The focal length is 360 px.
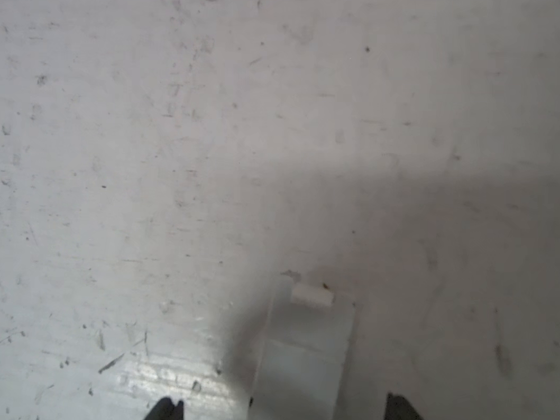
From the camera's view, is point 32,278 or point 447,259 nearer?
point 447,259

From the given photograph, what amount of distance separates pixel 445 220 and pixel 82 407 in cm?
13.2

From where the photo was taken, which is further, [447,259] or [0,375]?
[0,375]

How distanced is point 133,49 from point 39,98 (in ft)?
0.127

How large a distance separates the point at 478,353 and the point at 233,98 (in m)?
0.099

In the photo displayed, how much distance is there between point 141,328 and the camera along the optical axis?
118 millimetres

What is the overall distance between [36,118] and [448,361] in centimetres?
15.2

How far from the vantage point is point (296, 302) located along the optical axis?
108 millimetres

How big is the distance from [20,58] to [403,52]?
0.129 metres

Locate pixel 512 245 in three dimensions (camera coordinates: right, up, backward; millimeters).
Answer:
(63, -9, -96)

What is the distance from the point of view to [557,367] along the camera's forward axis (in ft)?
0.308

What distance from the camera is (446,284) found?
0.326 feet

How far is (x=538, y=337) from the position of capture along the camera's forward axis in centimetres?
9.5

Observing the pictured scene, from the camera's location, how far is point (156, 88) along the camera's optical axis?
0.380 feet

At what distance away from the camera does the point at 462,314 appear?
0.099m

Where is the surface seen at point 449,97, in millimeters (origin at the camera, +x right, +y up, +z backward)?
(47, 29, -99)

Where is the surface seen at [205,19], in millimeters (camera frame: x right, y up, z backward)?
(-23, 56, -112)

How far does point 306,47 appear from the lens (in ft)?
0.348

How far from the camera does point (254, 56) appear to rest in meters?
0.109

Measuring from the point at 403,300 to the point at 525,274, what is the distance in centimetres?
3.2

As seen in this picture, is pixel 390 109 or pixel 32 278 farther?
pixel 32 278
